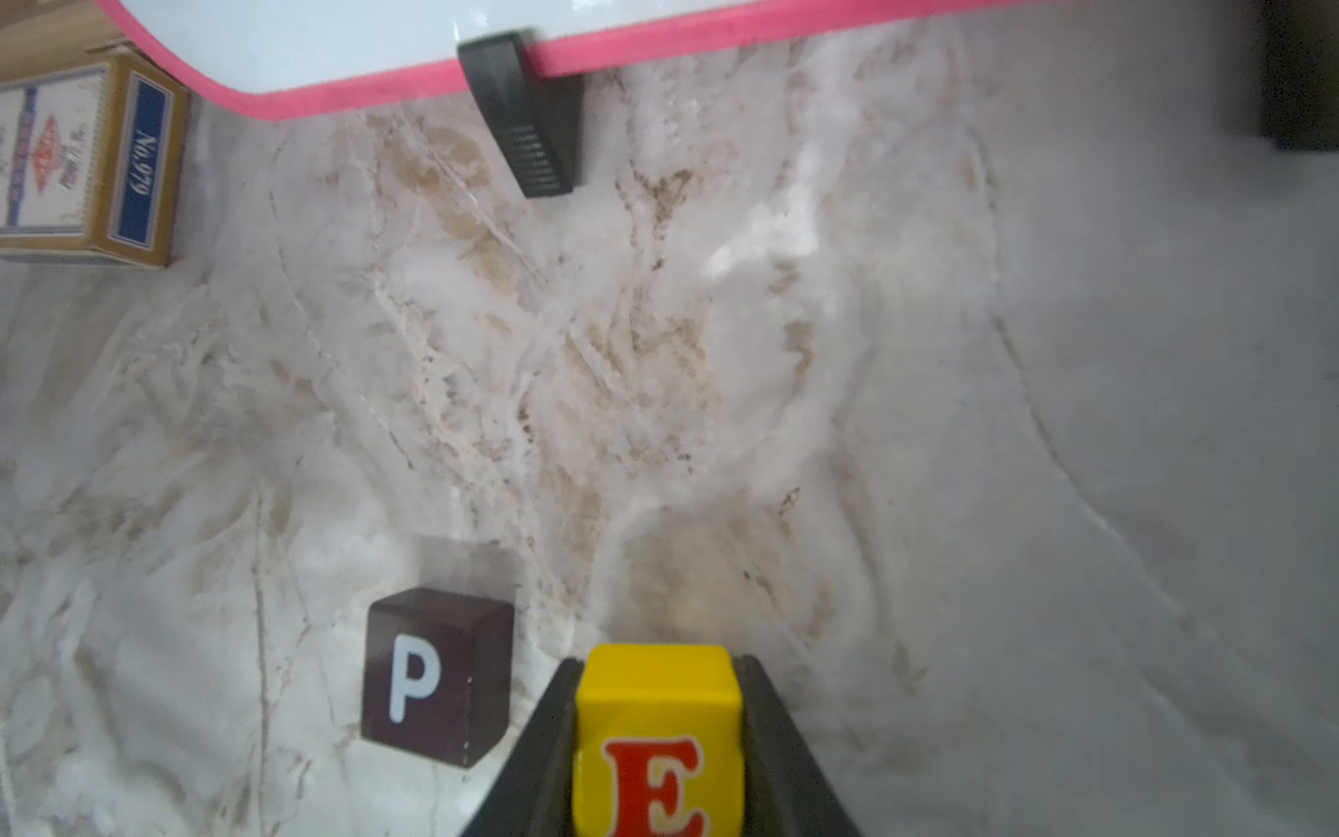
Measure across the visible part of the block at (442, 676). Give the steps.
Actual span ≈ 3.3 cm
Edge pixels: (365, 672), (509, 681)
Span in the image = √((509 - 365)² + (681 - 672)²) = 144 px
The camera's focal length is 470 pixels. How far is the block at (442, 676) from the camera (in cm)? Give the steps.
Distance = focal length · actual span / span in the image = 470 · 3.3 / 144 = 10.8 cm
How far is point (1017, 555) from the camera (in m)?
0.086
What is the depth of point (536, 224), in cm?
12.1
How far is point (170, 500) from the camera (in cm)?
15.8
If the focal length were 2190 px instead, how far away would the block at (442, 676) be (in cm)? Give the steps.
Distance = focal length · actual span / span in the image = 2190 · 3.3 / 144 = 50.2 cm
